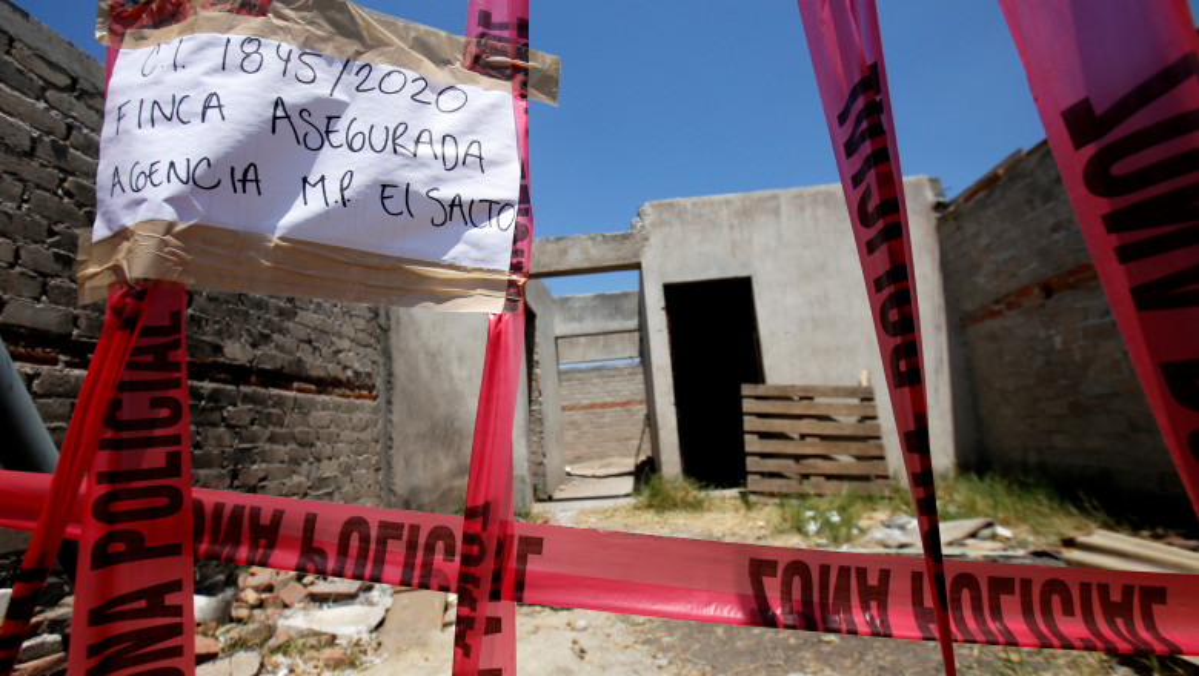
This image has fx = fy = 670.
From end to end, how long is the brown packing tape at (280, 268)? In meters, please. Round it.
I'd say 0.28 meters.

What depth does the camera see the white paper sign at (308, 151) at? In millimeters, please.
443 millimeters, roughly.

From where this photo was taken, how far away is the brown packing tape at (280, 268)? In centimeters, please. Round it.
44 centimeters, roughly.

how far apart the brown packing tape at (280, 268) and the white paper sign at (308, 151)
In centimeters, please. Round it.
About 8 centimeters.

